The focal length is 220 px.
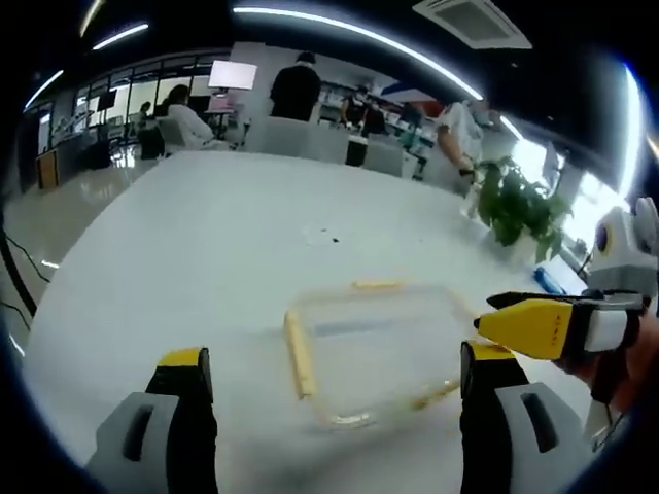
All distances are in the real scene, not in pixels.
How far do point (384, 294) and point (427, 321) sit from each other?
7.2 cm

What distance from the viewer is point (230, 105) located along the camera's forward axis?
1994mm

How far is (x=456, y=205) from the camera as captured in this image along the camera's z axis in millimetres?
920

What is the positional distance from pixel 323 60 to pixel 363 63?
2.854 ft

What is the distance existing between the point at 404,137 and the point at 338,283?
14.461 feet

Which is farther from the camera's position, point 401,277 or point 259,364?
point 401,277

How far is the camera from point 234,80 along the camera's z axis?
1.777 meters

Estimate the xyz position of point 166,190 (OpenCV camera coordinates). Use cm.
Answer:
(-38.9, -12.7, 37.6)

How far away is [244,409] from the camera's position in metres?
0.129

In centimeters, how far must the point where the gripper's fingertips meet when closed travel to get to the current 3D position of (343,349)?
9.9

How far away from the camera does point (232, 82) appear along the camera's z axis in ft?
5.830

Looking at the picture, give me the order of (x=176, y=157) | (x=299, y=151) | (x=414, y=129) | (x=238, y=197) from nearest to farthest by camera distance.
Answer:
(x=238, y=197) < (x=176, y=157) < (x=299, y=151) < (x=414, y=129)

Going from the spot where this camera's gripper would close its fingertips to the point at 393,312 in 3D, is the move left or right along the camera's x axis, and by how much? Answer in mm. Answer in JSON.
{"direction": "right", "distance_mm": 77}

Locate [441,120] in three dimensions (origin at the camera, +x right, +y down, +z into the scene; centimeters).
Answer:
(68.9, -82.4, 113.8)

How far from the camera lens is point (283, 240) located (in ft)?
1.108

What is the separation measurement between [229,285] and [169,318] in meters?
0.085

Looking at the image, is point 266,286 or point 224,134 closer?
point 266,286

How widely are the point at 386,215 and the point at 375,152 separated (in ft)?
5.003

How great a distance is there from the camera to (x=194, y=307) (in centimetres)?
19.4

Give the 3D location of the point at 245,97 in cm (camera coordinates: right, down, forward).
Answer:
(-170.4, -280.8, 313.5)

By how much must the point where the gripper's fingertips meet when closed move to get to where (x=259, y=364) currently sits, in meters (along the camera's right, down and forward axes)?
(-0.067, 0.057, 0.045)

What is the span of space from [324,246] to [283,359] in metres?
0.205

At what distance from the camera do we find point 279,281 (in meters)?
0.265

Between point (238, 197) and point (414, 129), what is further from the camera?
point (414, 129)

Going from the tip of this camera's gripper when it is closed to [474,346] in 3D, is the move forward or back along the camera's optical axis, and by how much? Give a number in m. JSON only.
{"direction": "back", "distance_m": 0.035}

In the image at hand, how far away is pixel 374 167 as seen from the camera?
1890 mm

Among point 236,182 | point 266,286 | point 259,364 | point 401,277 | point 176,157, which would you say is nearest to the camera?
point 259,364
